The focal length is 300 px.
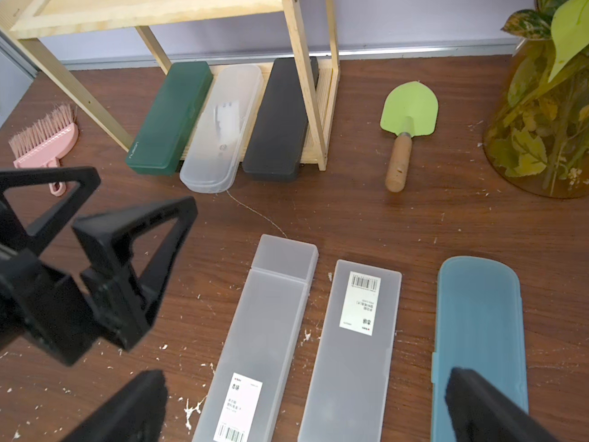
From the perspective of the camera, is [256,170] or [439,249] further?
[256,170]

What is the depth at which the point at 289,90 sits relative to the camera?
1.477 ft

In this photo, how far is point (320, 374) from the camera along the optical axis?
1.005 feet

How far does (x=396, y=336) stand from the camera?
32.1cm

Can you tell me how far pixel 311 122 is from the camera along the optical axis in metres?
0.353

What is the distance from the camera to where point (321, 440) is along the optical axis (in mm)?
284

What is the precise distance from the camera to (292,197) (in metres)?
0.422

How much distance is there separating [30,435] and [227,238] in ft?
1.000

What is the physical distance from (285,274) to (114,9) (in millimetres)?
295

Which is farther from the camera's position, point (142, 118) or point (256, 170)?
point (142, 118)

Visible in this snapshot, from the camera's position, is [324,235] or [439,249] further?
[324,235]

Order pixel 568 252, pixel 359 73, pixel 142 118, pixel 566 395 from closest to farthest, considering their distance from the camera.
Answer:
pixel 566 395 → pixel 568 252 → pixel 359 73 → pixel 142 118

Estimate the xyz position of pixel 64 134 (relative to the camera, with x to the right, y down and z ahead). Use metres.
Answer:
(-0.436, -0.154, 0.573)

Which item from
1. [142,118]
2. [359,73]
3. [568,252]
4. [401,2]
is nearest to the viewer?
[568,252]

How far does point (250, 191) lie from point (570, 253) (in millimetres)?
381

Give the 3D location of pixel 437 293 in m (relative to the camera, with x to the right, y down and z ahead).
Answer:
(0.150, 0.071, 0.323)

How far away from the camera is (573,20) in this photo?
20.3 centimetres

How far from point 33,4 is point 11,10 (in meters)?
0.020

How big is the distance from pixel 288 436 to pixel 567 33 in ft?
1.261

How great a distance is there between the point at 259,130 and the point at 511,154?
0.312 m

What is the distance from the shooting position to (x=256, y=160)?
0.403 metres

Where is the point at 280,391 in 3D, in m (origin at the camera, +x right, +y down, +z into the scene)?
(-0.014, 0.159, 0.310)

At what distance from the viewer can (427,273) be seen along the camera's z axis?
34.3 centimetres
